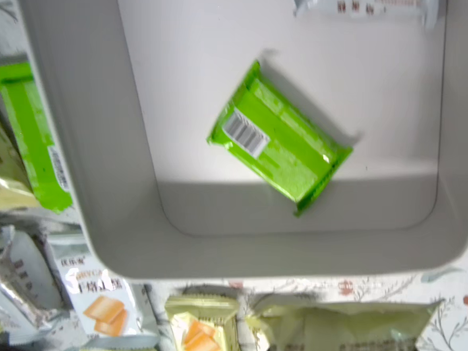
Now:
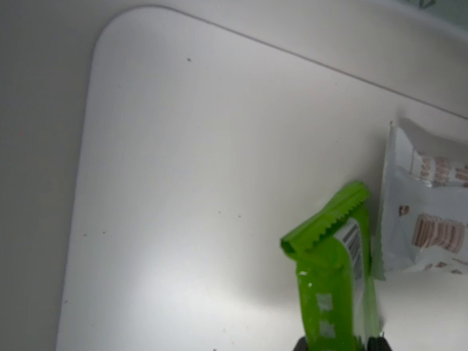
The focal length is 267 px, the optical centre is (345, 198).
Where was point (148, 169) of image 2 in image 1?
[158, 8]
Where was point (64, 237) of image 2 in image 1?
[131, 71]
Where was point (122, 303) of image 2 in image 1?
[174, 108]
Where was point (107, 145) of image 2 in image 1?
[132, 0]
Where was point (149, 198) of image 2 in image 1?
[165, 29]
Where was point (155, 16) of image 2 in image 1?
out of view
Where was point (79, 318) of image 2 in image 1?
[156, 124]
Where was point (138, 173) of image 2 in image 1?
[153, 13]
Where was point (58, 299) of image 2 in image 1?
[142, 115]
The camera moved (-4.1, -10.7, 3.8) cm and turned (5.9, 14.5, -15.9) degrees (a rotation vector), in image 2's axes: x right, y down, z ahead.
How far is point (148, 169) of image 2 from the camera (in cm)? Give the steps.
Same point in image 1: (158, 8)
Lens distortion: small, but non-square pixels can throw off triangulation
Depth ≈ 9.7 cm
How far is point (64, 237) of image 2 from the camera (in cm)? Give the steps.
Same point in image 1: (131, 71)
Lens distortion: small, but non-square pixels can throw off triangulation
Depth ≈ 9.6 cm
